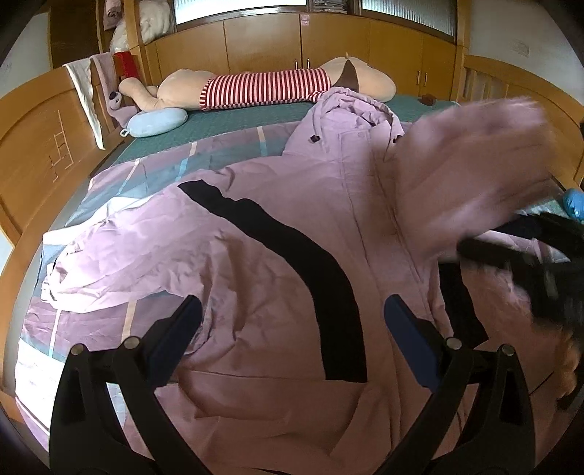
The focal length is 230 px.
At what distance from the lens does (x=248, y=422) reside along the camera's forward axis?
0.117 meters

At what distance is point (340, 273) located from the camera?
24.7 centimetres

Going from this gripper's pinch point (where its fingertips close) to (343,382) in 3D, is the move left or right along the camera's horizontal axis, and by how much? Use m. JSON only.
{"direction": "right", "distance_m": 0.043}

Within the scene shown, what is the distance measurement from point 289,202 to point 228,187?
0.109 m

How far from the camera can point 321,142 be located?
0.407 m

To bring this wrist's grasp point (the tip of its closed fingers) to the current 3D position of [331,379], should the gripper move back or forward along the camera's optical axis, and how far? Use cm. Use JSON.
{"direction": "forward", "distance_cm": 2.5}

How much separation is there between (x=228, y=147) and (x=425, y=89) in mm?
1330

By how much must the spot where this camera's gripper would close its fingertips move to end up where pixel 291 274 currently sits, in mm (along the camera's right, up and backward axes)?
(-1, -12, -121)

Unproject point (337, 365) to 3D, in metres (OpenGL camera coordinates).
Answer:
(0.039, -0.115, -0.167)

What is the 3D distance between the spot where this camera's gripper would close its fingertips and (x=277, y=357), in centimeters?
8.1

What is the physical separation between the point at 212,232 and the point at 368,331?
216 mm

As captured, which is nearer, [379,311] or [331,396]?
[331,396]

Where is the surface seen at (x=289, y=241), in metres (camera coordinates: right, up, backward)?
(-0.003, -0.011, -0.284)

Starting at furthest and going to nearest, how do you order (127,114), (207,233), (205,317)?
(127,114) → (207,233) → (205,317)

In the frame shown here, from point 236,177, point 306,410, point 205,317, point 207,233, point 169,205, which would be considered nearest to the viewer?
point 306,410

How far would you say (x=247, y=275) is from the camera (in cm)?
24.5

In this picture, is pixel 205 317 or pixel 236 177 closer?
pixel 205 317

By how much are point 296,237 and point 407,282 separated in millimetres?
148

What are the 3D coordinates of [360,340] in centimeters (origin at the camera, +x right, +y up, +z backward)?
(6.4, -10.2, -18.8)

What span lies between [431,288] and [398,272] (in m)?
0.048

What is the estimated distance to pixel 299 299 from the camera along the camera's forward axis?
0.733ft

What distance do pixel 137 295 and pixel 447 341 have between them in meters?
0.295

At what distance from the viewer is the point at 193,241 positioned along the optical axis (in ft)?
0.861

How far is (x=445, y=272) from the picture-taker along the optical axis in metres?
0.231

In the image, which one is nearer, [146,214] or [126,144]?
[146,214]

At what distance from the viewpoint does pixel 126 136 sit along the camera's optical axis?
686 millimetres

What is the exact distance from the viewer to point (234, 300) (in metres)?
0.206
